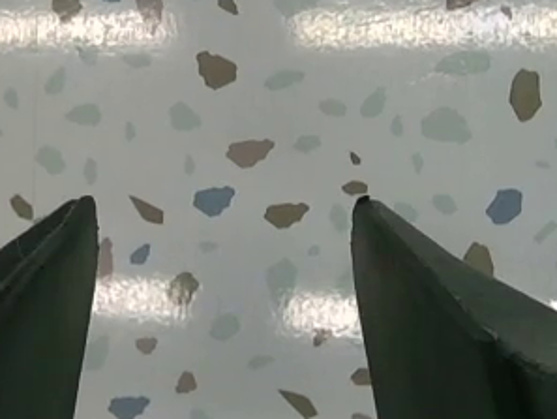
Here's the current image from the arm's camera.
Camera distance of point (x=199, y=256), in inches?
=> 12.9
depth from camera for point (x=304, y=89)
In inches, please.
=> 12.3
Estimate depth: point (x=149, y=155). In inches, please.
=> 12.8
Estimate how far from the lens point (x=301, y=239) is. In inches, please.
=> 12.6
